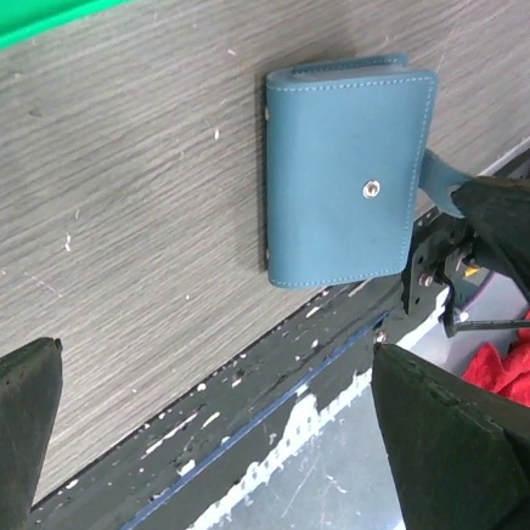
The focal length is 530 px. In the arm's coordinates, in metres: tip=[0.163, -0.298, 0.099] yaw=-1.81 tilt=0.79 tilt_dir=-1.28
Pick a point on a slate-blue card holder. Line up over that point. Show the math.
Slate-blue card holder: at (350, 106)
Where the gripper would land: (77, 253)
Gap right in the image ≈ 0.116 m
Gap up in the image ≈ 0.047 m
Image right, in the arm's axes = (cos(yaw), sin(yaw)) = (cos(-1.81), sin(-1.81)) = (-0.237, -0.972)
Image up, in the arm's axes = (-sin(yaw), cos(yaw)) = (0.972, -0.237)
Move = gap right * image right + gap up * image up = 0.116 * (-0.237, -0.972) + 0.047 * (0.972, -0.237) = (0.018, -0.124) m
Goal = tip + move = (0.163, -0.298) + (0.018, -0.124) = (0.181, -0.422) m
Length of the move = sqrt(0.018^2 + (-0.124)^2) = 0.125 m
Lined up before moving (within 0.02 m)? 0.125 >= 0.02, so no
